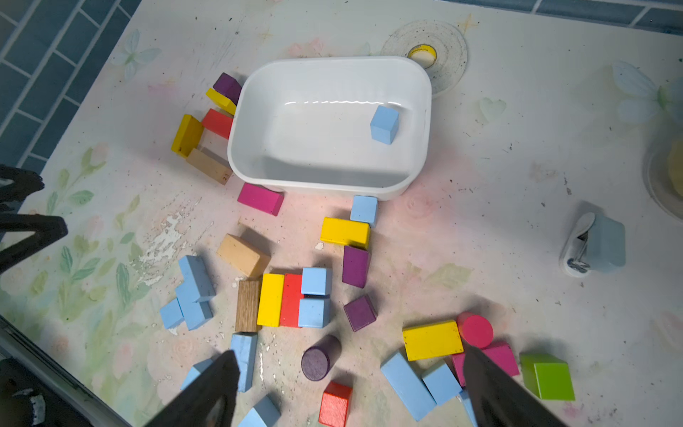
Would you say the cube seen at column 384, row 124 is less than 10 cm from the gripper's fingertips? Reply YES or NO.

NO

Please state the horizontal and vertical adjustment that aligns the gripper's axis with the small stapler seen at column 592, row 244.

9.7 in right / 1.5 in down

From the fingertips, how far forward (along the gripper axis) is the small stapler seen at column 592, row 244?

approximately 5.7 in

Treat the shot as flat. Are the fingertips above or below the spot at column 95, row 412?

above

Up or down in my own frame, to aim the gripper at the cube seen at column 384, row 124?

up

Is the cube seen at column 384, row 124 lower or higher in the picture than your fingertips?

higher

